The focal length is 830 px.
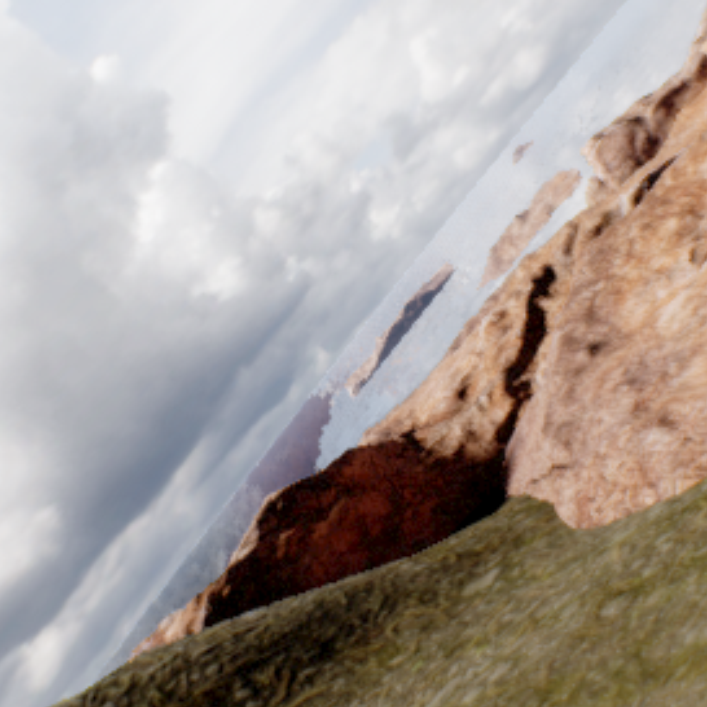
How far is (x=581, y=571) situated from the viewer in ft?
70.0

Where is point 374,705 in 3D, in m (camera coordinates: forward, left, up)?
(22.23, -0.53, -9.21)

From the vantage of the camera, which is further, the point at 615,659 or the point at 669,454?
the point at 669,454

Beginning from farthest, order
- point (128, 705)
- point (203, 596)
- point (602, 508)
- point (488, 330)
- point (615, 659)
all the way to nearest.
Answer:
point (488, 330), point (203, 596), point (128, 705), point (602, 508), point (615, 659)

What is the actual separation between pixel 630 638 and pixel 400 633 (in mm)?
12054

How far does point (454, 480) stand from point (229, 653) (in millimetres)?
21892

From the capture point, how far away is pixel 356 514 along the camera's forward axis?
4525 centimetres

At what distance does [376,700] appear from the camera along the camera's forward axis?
22477mm

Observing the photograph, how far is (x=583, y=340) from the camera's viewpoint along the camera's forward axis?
3989 cm

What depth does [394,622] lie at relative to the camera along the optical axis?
1055 inches

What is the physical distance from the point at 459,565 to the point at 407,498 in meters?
17.3

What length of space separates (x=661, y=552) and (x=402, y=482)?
29.8 m

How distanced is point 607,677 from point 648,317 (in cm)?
2486

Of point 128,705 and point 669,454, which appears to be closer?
point 669,454

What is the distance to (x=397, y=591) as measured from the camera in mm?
28855

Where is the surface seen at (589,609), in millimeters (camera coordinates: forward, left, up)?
(17701, -4902, -5320)

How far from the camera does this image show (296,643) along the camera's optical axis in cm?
2764

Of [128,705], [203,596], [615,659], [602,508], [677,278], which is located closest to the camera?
[615,659]

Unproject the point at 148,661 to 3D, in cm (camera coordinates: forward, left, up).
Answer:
(3018, 738, -1106)

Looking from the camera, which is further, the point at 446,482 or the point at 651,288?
the point at 446,482

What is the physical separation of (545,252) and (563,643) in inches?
2138

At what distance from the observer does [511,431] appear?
169 ft

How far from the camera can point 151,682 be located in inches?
1132
